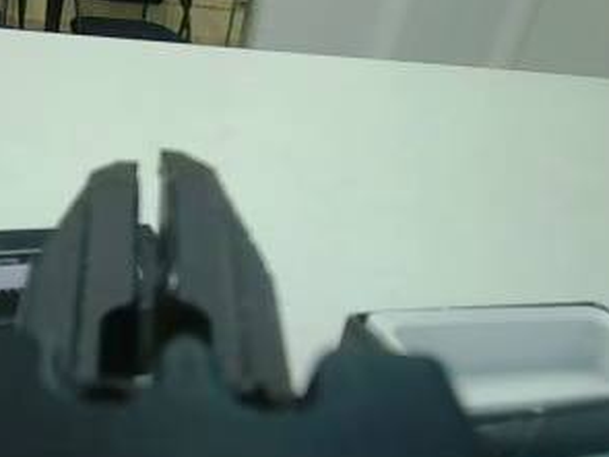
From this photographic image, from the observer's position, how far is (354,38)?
2.881 m

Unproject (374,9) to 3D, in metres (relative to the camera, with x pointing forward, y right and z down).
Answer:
(2.848, 0.294, -0.961)

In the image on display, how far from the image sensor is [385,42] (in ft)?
9.603

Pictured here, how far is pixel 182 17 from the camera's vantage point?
2657 mm

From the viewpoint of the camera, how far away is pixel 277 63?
25.85 inches

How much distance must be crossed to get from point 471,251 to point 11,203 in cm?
22.4

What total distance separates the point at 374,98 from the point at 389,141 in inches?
5.22

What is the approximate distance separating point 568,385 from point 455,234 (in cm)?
12.1

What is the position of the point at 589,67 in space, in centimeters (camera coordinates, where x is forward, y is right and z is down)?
(275.1, 107.5, -63.1)

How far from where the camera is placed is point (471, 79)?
0.762 metres

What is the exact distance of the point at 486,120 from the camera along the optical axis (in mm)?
590

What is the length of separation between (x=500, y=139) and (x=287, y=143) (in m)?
0.201

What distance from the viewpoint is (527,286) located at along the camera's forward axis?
0.308 m

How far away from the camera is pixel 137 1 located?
8.051ft

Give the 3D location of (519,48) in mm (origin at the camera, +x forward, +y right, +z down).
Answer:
(3090, 930, -810)

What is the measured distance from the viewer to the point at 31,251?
0.180 m

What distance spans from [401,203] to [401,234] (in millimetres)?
43

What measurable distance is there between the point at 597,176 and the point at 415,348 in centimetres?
34.7
